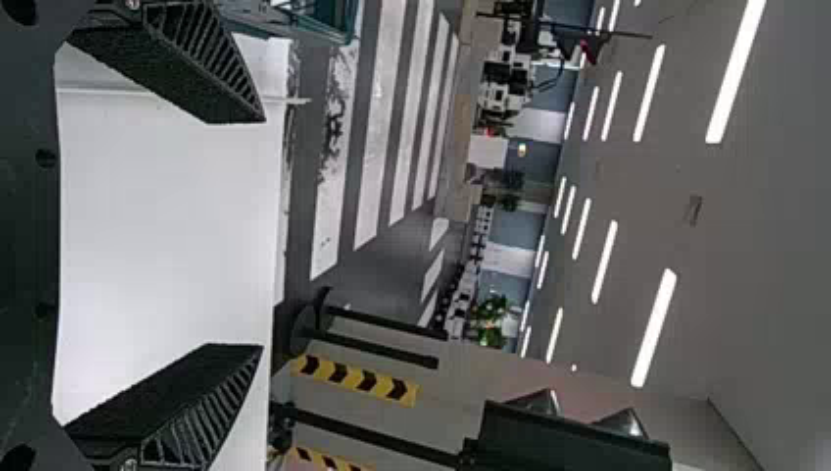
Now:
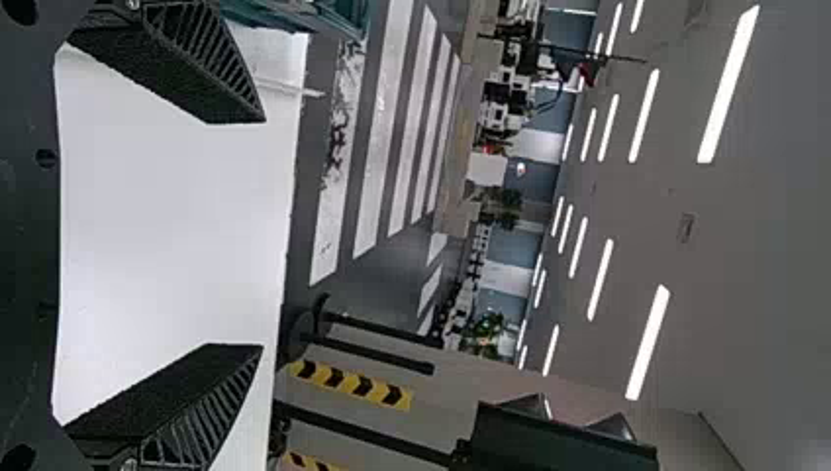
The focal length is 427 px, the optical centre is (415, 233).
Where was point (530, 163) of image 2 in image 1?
[531, 144]
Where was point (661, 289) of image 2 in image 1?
[668, 273]
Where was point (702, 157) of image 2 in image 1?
[711, 138]
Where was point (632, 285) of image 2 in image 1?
[637, 268]
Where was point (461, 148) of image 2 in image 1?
[461, 132]
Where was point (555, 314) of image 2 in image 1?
[559, 298]
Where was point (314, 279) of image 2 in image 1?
[314, 273]
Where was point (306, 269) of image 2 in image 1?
[306, 264]
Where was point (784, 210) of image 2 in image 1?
[798, 193]
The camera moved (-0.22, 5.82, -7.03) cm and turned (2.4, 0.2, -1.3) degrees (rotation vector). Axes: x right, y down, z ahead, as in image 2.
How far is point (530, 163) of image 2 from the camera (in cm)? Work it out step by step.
In image 1: (531, 144)
Lens distortion: small
Corrected for the turn = (531, 144) rotated by (-2.4, -0.2, 1.3) degrees = (530, 165)
Parallax in y = 165 - 163 = 2 px, too small to triangulate
Estimated depth ≈ 1305.9 cm
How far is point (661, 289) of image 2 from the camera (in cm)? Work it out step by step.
In image 1: (668, 273)
Lens distortion: small
Corrected for the turn = (668, 273) rotated by (-2.4, -0.2, 1.3) degrees = (666, 297)
Parallax in y = 297 - 289 = 8 px, too small to triangulate
Estimated depth ≈ 397.7 cm
